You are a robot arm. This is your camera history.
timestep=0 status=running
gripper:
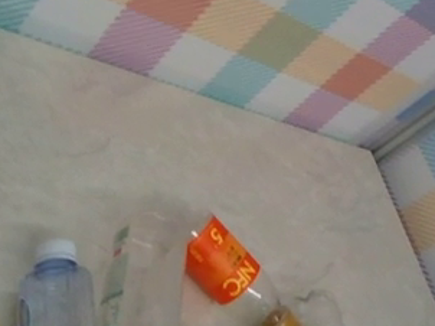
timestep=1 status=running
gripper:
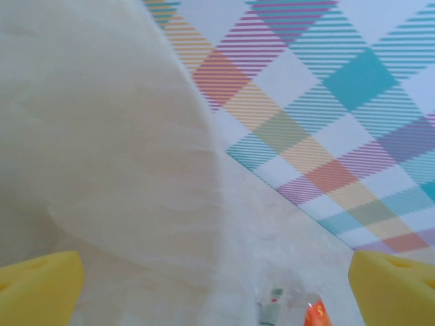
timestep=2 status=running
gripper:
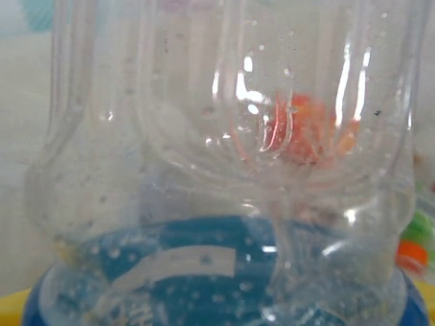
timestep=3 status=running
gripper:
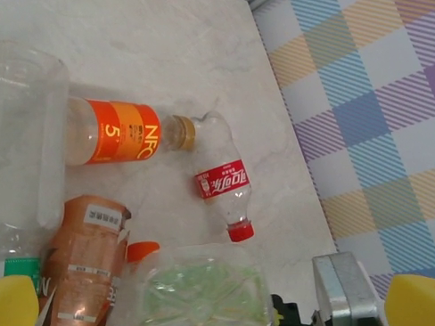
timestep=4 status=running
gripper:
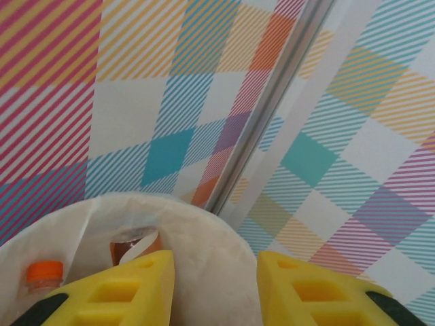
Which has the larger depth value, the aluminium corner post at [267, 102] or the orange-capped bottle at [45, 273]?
aluminium corner post
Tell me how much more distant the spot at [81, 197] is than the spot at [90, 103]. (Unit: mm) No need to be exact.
69
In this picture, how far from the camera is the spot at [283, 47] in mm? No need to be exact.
464
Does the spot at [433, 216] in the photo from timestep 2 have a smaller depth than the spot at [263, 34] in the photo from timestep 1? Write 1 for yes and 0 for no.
1
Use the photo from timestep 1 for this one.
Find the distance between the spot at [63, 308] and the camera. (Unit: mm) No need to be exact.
82
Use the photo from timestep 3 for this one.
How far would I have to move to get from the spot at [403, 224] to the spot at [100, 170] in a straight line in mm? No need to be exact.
590
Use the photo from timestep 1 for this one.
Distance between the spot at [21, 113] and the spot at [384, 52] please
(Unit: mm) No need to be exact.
484
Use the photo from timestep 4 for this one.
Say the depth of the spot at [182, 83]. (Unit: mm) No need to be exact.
315
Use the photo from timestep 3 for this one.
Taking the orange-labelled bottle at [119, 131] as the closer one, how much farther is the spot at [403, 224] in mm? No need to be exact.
374
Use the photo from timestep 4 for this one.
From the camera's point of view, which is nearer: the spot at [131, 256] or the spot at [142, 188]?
spot at [131, 256]
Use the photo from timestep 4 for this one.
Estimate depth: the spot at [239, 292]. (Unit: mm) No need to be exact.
306
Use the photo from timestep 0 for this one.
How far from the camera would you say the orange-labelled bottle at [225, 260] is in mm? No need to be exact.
575
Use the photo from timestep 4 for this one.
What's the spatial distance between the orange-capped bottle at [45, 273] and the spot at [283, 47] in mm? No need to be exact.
471
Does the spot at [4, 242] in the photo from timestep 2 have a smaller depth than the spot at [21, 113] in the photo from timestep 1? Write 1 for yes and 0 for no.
0
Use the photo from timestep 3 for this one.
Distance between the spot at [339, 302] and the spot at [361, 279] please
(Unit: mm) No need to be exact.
19
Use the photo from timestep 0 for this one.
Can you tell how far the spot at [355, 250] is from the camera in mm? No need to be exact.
838
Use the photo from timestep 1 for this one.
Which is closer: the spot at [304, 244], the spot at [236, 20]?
spot at [236, 20]
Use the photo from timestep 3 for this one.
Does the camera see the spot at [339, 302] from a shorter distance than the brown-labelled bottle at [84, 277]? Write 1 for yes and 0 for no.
1
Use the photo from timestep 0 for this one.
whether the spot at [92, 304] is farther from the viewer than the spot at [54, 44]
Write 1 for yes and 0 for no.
0
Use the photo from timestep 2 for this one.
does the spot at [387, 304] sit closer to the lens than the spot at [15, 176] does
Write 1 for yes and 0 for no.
1
